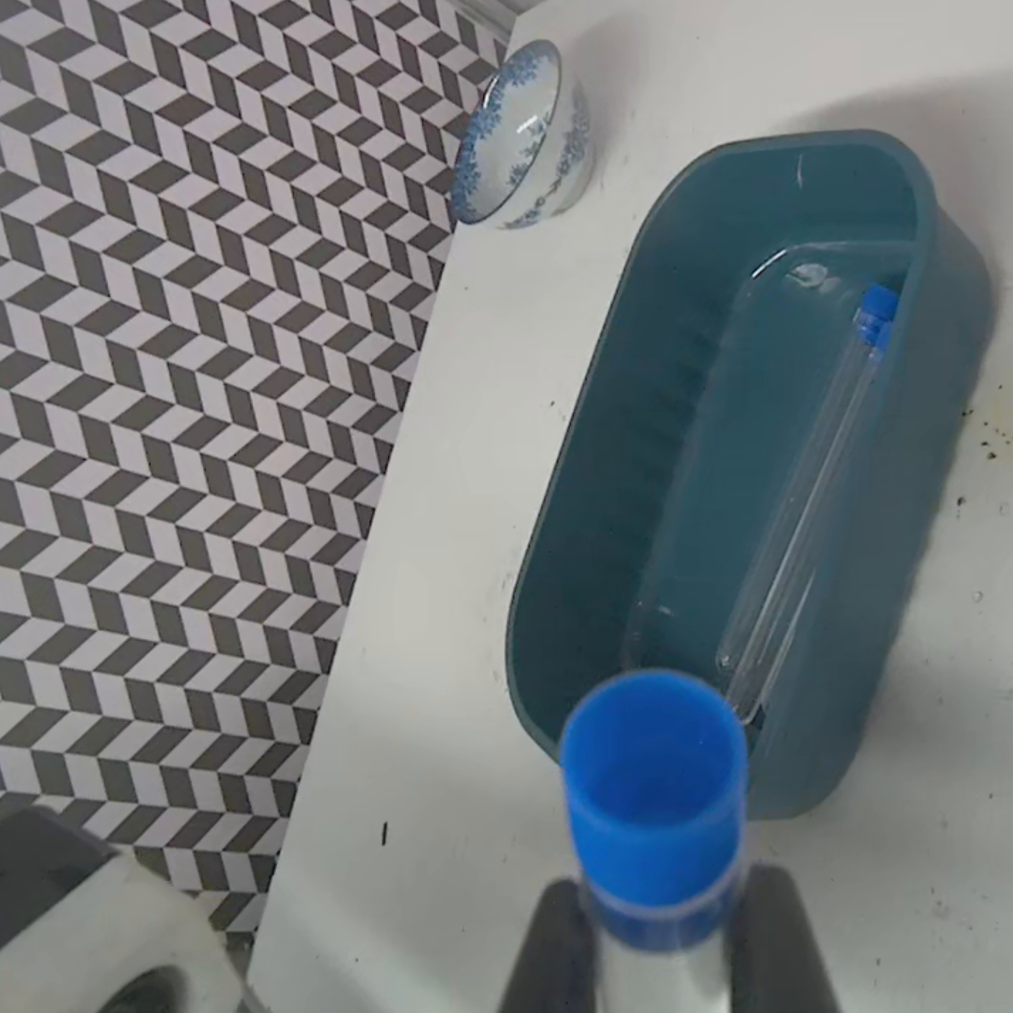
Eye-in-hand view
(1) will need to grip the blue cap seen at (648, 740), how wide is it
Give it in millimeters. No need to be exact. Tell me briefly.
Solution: 14 mm or so.
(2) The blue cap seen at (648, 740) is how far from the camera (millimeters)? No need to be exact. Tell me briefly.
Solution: Depth: 77 mm.
